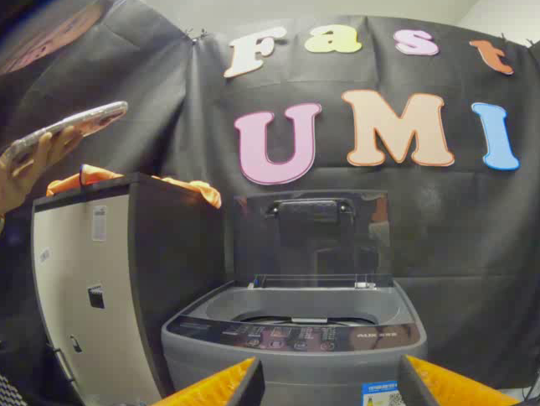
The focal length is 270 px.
Query: Camera distance of the spot at (121, 169)? Round it.
Result: 84 centimetres.
Query: Camera distance of the spot at (368, 144)? Round it.
Result: 76 centimetres.
Query: Camera distance of the spot at (498, 385)? Round it.
Result: 50 centimetres.
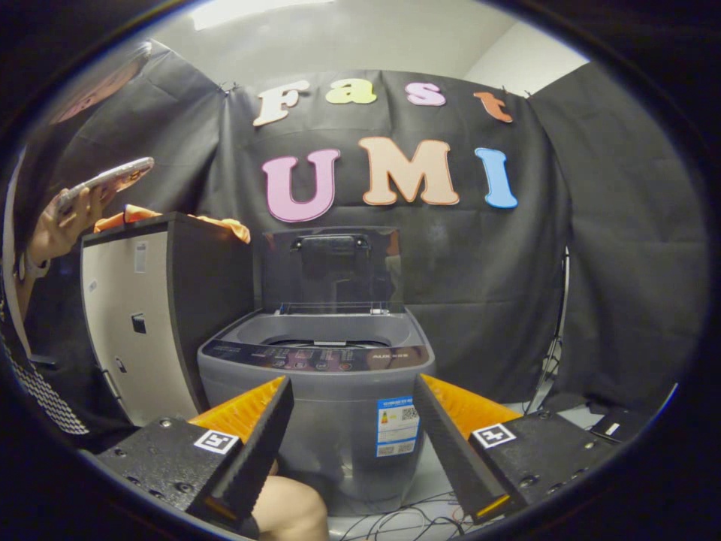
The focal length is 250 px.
Query: Camera distance of the spot at (327, 135)? Round it.
Result: 80 centimetres.
Query: Camera distance of the spot at (417, 240)? Round it.
Result: 78 centimetres.
Query: Camera distance of the spot at (493, 210)? Round it.
Result: 77 centimetres.
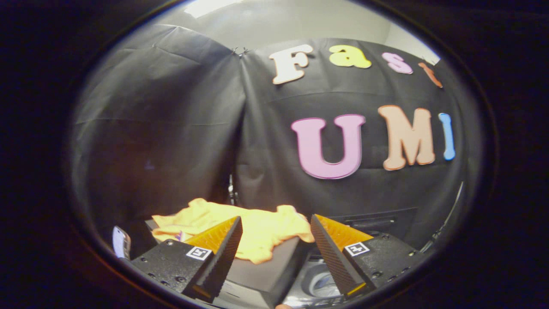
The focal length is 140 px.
Query: Camera distance of the spot at (165, 118)? Round it.
Result: 37 centimetres.
Query: Camera distance of the spot at (253, 199)? Round it.
Result: 68 centimetres.
Query: Camera distance of the spot at (390, 136)? Round it.
Result: 42 centimetres.
